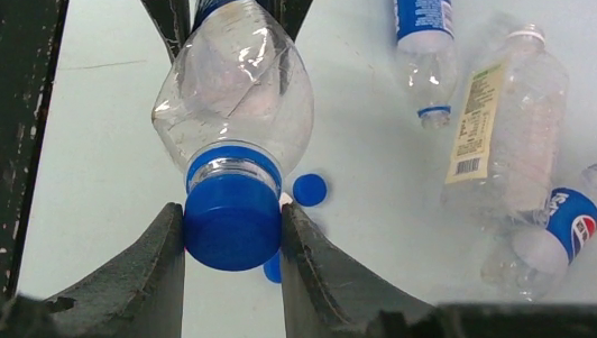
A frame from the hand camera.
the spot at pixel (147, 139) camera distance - 40.3 cm.
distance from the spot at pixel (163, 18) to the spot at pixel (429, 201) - 39.7 cm.
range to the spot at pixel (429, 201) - 52.3 cm.
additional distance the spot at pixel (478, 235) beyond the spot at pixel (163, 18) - 35.9 cm.
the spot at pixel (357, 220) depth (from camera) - 48.0 cm.
